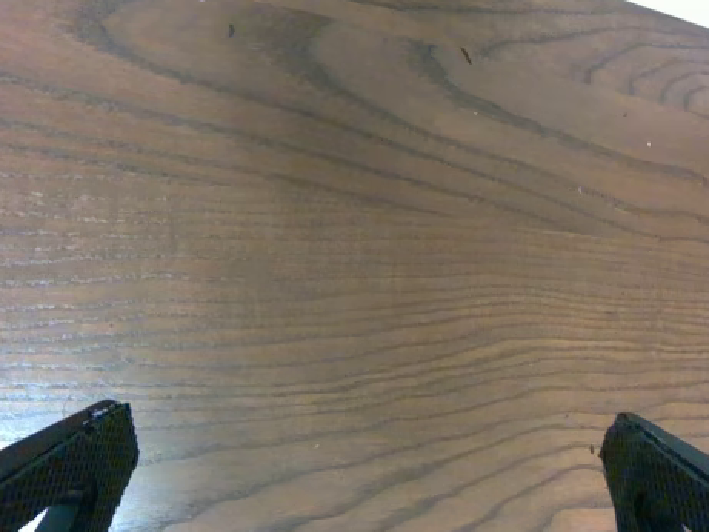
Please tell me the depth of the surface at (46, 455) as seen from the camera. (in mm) 77 millimetres
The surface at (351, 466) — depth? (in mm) 271 millimetres
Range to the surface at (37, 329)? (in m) 0.227 metres
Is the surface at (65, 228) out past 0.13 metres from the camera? Yes
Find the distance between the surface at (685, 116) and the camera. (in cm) 34.9 centimetres
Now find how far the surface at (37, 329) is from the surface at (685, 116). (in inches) 16.6 inches
